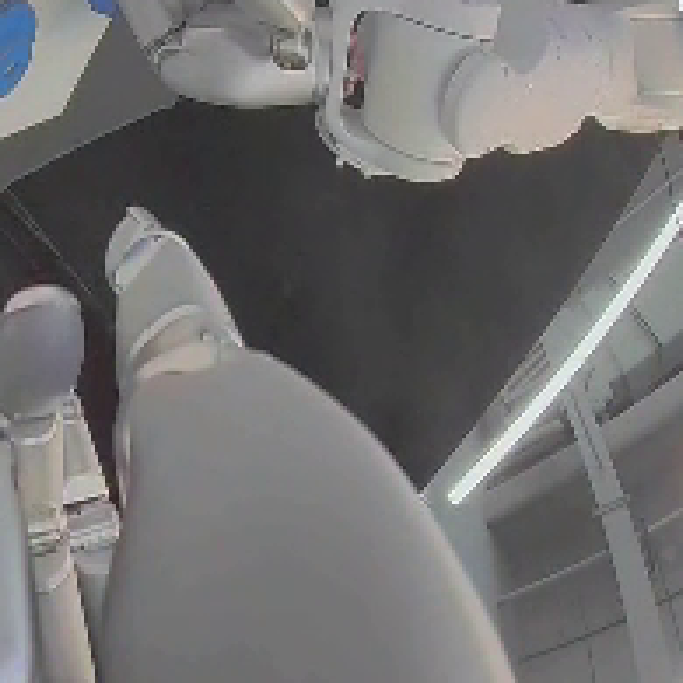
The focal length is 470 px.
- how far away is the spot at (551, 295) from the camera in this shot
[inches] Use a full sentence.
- The distance between the lens and the spot at (551, 295) is 54.6 inches.
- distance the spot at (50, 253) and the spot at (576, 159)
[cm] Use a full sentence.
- The distance of the spot at (50, 253) from the spot at (576, 159) is about 134.9 centimeters.
